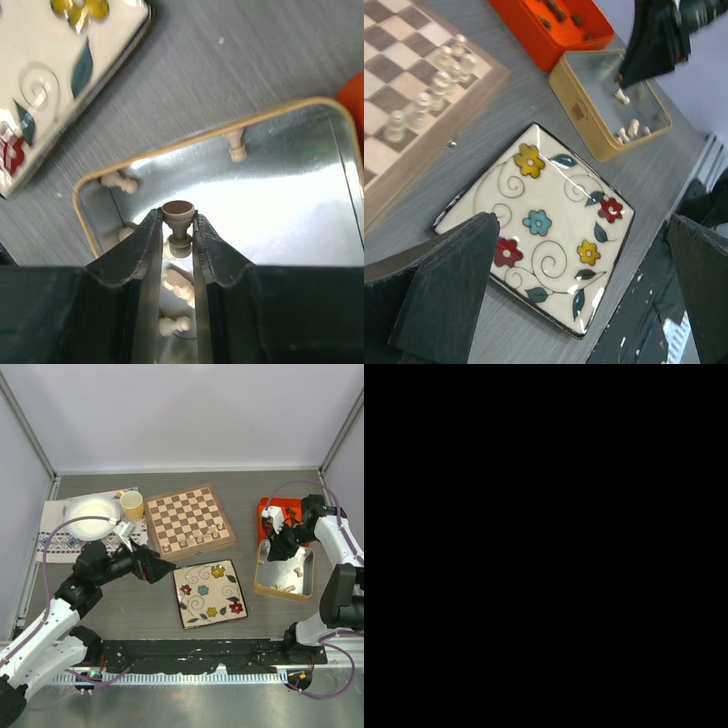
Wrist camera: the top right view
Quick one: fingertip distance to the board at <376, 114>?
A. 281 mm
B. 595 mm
A.
